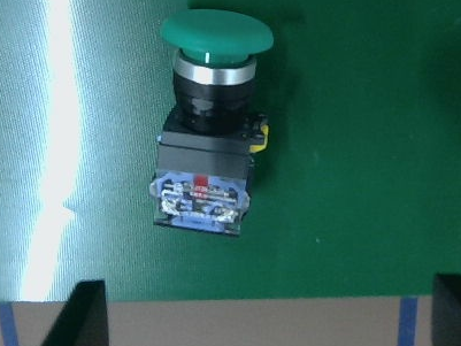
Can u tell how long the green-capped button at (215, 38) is Somewhere around 3.7cm.
